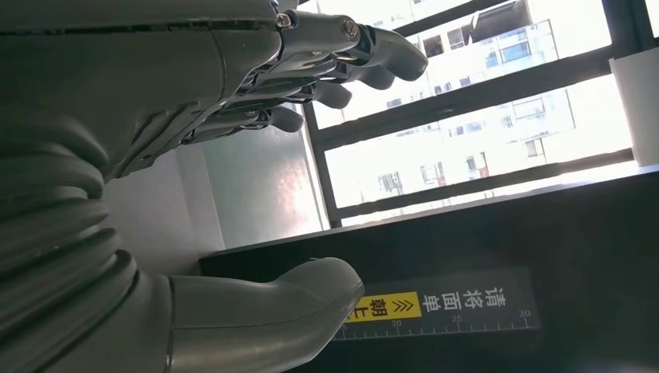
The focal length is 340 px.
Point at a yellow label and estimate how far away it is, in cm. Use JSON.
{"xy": [388, 306], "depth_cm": 26.0}
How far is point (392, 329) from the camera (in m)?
0.26
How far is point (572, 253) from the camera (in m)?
0.22
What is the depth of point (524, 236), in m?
0.23
